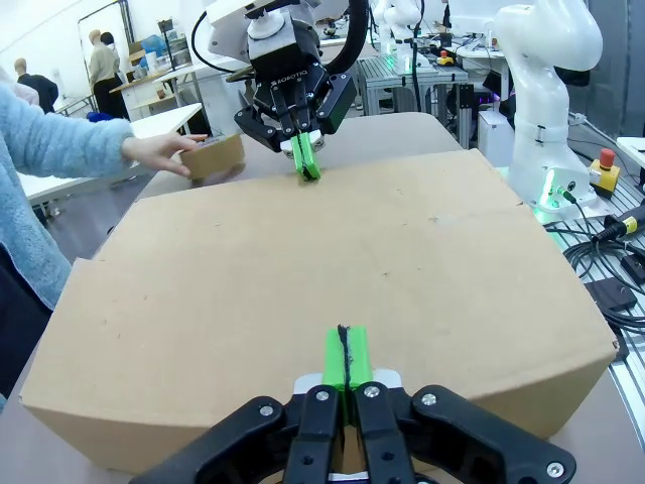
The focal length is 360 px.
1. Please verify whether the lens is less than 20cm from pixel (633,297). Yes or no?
no
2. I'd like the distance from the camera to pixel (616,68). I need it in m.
Maybe 2.181m.
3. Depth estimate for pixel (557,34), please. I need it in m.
Close to 0.412m.
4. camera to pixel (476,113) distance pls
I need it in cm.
It's 196.8cm away.
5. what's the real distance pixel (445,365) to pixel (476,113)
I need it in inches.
Roughly 86.8in.
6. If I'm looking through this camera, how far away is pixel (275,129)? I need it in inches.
Approximately 12.1in.
